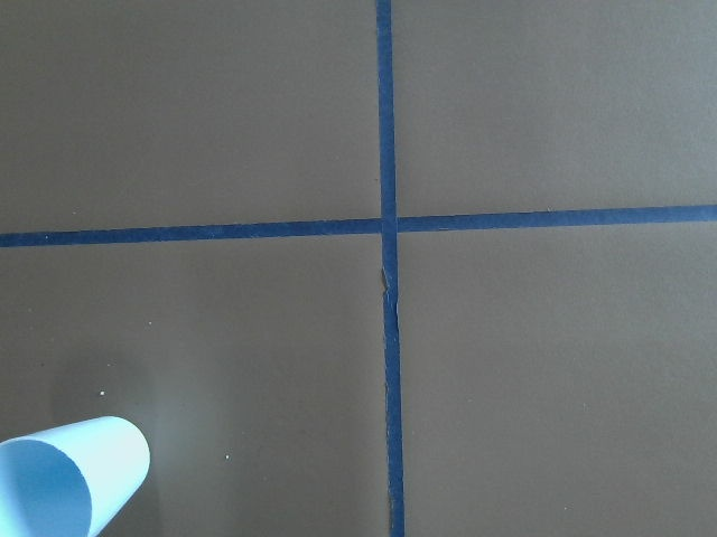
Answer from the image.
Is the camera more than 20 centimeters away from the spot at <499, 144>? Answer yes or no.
Yes.
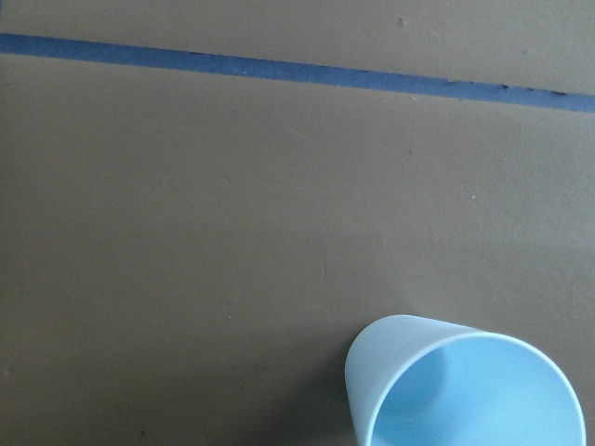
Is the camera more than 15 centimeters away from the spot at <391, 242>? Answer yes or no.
Yes.
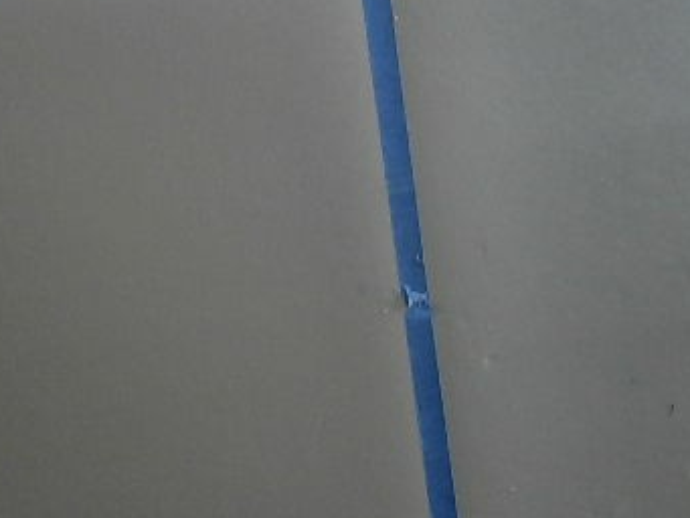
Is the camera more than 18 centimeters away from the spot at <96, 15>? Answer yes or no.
Yes.
